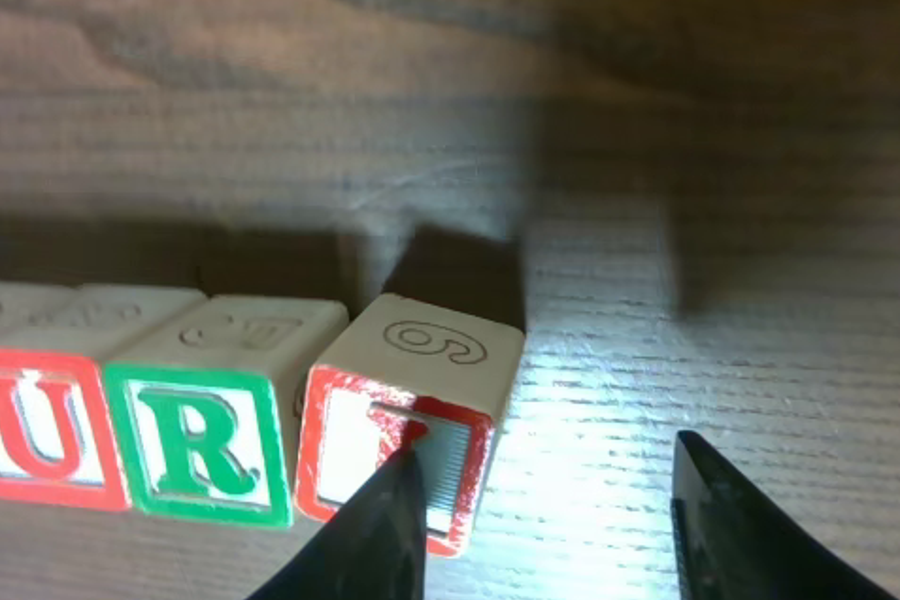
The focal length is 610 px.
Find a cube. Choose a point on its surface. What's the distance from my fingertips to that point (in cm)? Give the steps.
Where the fingertips would meet: pixel (528, 495), depth ≈ 9.5 cm
Cube: pixel (206, 383), depth ≈ 9.6 cm
Forward = object depth - fingertip depth = 9.6 - 9.5 = 0.1 cm
Right of the fingertips ≈ -5.1 cm
Down from the fingertips ≈ -1.7 cm
Distance = √(forward² + right² + down²) = √(0.1² + (-5.1)² + (-1.7)²) = 5.4 cm
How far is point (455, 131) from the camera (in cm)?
10.8
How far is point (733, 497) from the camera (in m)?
0.073
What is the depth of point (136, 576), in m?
0.154
